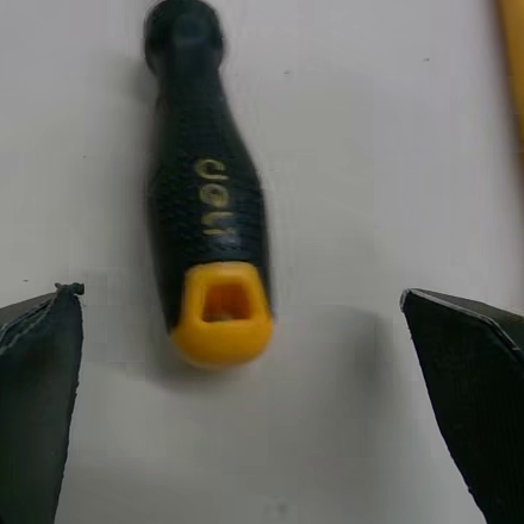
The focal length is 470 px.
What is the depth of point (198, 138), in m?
0.102
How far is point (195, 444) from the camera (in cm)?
9.5
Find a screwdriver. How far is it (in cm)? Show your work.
Position in the image: (206, 213)
Endpoints: (148, 189), (256, 176)
Apparent span = √((256 − 148)² + (189 − 176)²) = 109 px
Physical span ≈ 2.4 cm
Distance from the camera = focal length × physical span ÷ apparent span = 470 × 2.4 ÷ 109 = 10.3 cm
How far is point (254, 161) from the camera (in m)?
0.114
